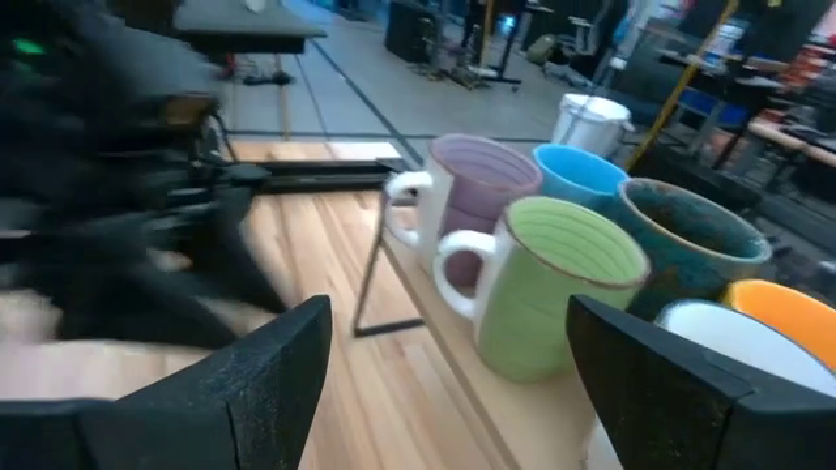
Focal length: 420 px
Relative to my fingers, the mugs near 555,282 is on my right.
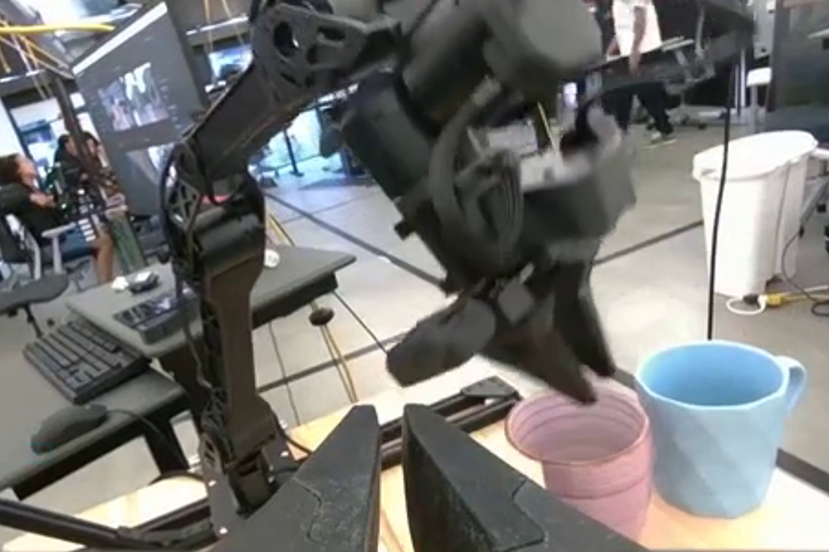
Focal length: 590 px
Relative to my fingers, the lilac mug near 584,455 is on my right.
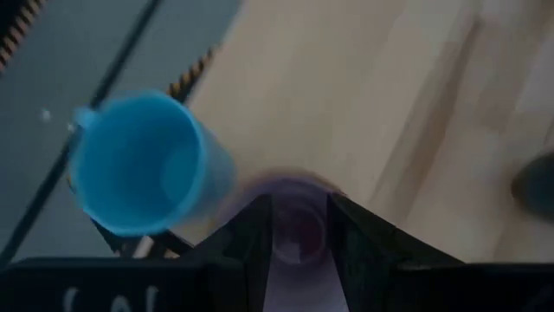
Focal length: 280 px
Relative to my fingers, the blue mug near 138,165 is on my left.
